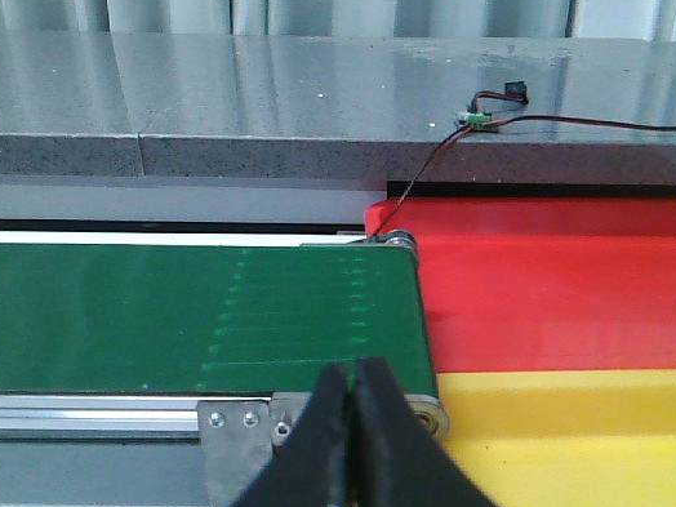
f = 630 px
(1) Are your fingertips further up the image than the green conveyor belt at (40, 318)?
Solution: No.
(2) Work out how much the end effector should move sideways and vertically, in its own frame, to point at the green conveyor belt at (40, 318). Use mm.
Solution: Left 172 millimeters / down 92 millimeters.
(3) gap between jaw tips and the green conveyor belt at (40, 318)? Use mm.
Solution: 288 millimeters.
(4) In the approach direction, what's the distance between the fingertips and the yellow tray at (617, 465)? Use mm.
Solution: 181 millimeters.
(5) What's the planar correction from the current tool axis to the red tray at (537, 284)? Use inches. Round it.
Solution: Right 6 inches / down 6 inches.
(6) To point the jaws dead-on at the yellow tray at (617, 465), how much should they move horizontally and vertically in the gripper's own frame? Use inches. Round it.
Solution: Right 5 inches / down 6 inches.
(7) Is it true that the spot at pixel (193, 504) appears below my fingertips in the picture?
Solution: Yes.
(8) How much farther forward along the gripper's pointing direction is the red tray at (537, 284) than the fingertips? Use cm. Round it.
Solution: 37 centimeters.
